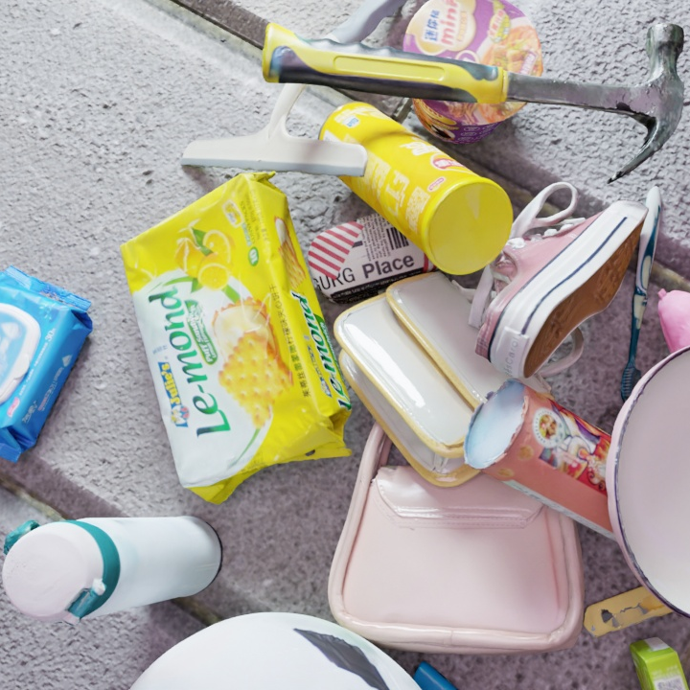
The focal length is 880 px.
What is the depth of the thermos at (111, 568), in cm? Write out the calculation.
Edges: (1, 572), (220, 566)
Actual size across the view ~ 15.7 cm
Size in the image = sqrt((220 - 1)**2 + (572 - 566)**2) = 219 px
Distance from the camera = focal length * actual size / size in the image = 880 * 15.7 / 219 = 63.1 cm
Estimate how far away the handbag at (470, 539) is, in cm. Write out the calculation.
Edges: (328, 573), (583, 573)
Actual size across the view ~ 20.3 cm
Size in the image = 583 - 328 = 255 px
Distance from the camera = focal length * actual size / size in the image = 880 * 20.3 / 255 = 70.1 cm
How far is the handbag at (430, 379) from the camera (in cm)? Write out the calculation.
Edges: (389, 286), (465, 481)
Actual size across the view ~ 16.8 cm
Size in the image = sqrt((465 - 389)**2 + (481 - 286)**2) = 209 px
Distance from the camera = focal length * actual size / size in the image = 880 * 16.8 / 209 = 70.7 cm
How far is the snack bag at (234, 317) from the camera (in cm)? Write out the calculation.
Edges: (227, 180), (315, 459)
Actual size across the view ~ 23.8 cm
Size in the image = sqrt((315 - 227)**2 + (459 - 180)**2) = 293 px
Distance from the camera = focal length * actual size / size in the image = 880 * 23.8 / 293 = 71.5 cm
